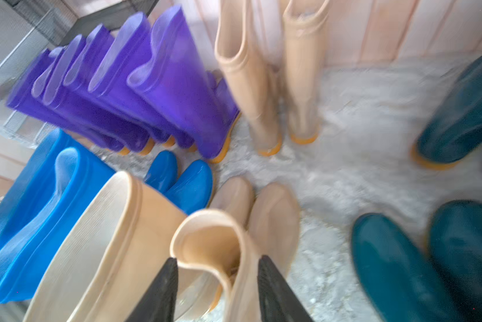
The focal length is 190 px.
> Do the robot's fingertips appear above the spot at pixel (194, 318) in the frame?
yes
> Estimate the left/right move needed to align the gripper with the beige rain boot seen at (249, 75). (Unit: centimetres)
3.3 centimetres to the right
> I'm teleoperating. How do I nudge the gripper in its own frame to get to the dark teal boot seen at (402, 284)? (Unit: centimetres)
22.1 centimetres to the right, then 14.7 centimetres down, then 8.6 centimetres forward
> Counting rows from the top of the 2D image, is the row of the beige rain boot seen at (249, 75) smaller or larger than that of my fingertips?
smaller
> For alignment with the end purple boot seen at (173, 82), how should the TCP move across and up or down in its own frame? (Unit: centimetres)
6.9 centimetres to the left, then 5.2 centimetres up
